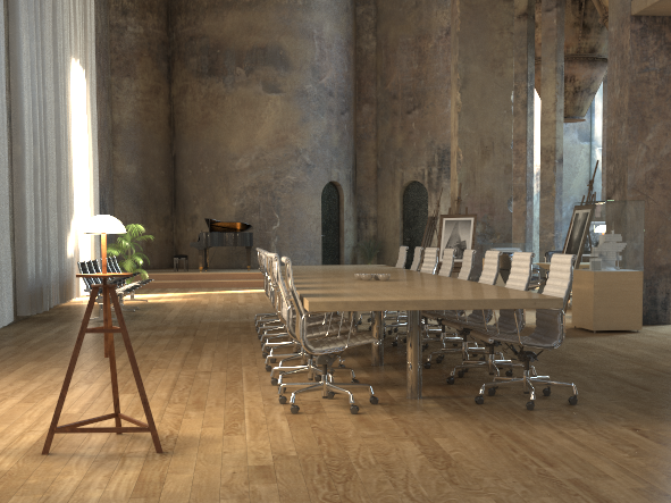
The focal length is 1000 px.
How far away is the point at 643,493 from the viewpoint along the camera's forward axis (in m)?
4.43

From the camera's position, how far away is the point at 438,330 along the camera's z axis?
1049cm

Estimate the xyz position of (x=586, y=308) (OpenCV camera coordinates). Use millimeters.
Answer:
(2990, 684, 11957)

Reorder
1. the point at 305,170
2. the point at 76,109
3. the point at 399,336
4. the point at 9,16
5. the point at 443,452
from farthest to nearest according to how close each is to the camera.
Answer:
the point at 305,170 > the point at 76,109 > the point at 9,16 > the point at 399,336 > the point at 443,452

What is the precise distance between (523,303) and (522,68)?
49.9 feet

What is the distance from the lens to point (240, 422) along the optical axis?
6160mm

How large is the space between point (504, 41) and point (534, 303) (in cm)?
1419

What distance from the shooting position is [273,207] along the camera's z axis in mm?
25645

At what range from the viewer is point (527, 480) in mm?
4663

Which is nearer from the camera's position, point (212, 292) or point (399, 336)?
point (399, 336)

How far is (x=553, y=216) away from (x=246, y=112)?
31.8 ft

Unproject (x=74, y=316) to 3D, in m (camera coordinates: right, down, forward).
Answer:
(-3.91, 0.97, 14.82)

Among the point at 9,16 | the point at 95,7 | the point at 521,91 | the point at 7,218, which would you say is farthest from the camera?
the point at 95,7

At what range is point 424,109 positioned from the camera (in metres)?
26.5

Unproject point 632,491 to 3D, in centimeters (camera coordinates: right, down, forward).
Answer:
(134, 108, 447)

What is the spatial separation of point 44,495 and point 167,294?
1610cm

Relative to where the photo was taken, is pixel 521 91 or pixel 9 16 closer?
pixel 9 16

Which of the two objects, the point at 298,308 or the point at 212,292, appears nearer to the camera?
the point at 298,308

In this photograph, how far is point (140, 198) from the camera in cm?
2594

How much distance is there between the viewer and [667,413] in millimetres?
6422

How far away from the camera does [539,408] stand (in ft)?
21.8

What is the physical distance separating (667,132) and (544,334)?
672 centimetres

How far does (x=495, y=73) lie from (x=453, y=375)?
1281cm
